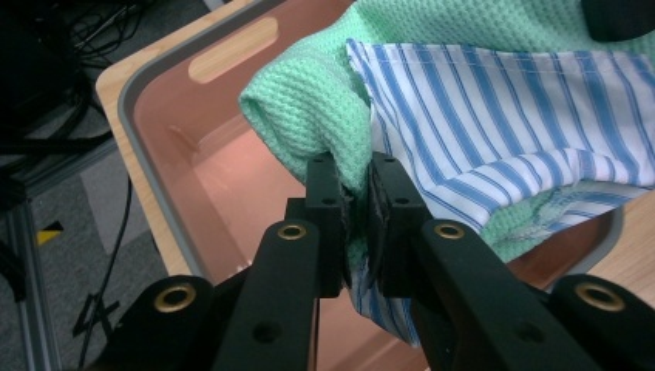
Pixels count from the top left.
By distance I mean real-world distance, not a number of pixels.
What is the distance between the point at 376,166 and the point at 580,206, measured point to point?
72 mm
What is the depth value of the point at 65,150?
1150 mm
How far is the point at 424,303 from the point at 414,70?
83 mm
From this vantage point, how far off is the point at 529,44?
106 mm
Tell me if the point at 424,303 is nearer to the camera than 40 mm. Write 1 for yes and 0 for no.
0
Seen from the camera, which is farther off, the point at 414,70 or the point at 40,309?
the point at 40,309
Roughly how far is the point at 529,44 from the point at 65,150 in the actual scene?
1427 mm
